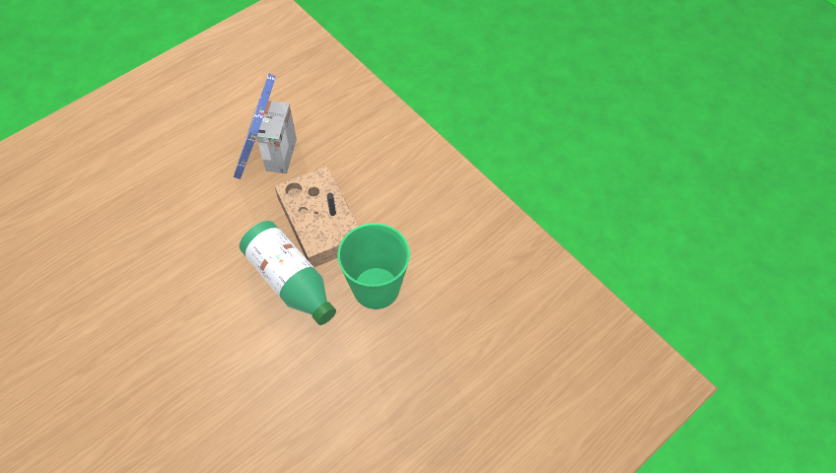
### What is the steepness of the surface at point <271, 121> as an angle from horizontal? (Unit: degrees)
0

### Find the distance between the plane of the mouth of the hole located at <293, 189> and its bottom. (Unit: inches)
0.6

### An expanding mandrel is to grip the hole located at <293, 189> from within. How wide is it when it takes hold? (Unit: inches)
0.9

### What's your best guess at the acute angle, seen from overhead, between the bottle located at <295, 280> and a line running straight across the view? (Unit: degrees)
49

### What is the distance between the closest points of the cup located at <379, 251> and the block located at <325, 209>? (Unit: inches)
1.2

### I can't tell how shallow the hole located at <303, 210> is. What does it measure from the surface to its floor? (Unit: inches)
0.2

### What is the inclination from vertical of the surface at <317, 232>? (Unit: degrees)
90

